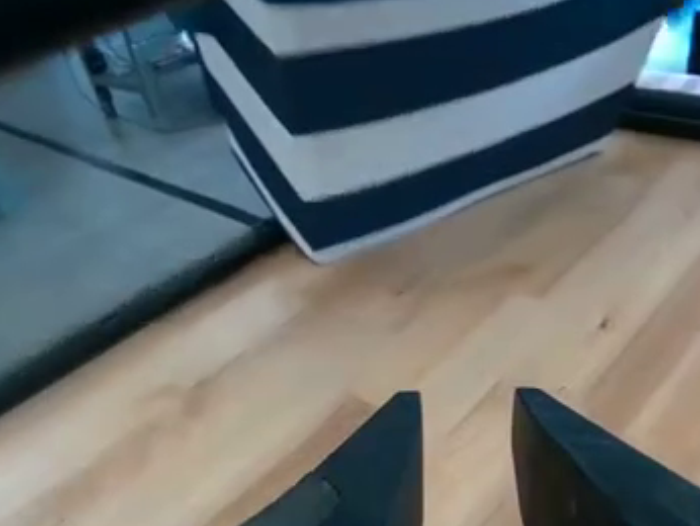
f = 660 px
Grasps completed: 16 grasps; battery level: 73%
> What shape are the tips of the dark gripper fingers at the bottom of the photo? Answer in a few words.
Tapered with blunt ends
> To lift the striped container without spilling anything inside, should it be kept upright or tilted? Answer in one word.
Upright
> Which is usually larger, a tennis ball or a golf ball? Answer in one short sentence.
A tennis ball is larger than a golf ball.
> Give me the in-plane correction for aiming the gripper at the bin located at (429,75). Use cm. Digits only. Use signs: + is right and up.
(-0.1, 5.1)
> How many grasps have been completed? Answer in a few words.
16 grasps
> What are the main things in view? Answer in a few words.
Striped container, wooden surface, gripper fingers, black rails
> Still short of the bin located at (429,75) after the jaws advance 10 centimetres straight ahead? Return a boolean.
true
